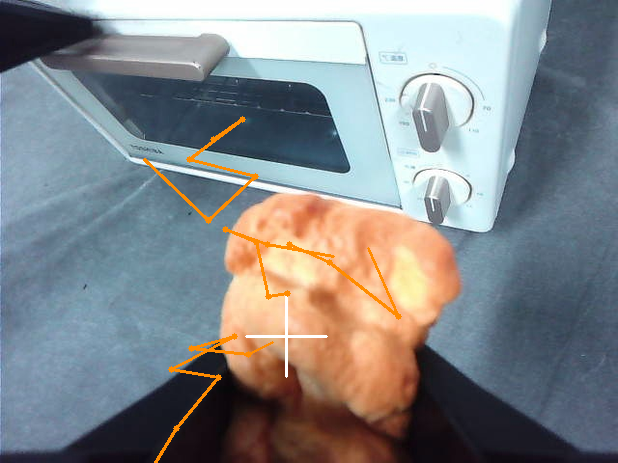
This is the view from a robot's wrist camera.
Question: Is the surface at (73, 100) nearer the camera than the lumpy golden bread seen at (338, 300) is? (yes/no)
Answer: no

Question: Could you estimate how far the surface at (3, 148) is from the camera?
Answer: 60 centimeters

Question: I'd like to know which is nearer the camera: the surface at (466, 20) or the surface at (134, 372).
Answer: the surface at (466, 20)

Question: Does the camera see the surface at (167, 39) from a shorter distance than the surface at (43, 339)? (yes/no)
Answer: yes

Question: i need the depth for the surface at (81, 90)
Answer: 38 centimeters

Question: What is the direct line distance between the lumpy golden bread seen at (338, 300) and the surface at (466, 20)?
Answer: 14 centimeters

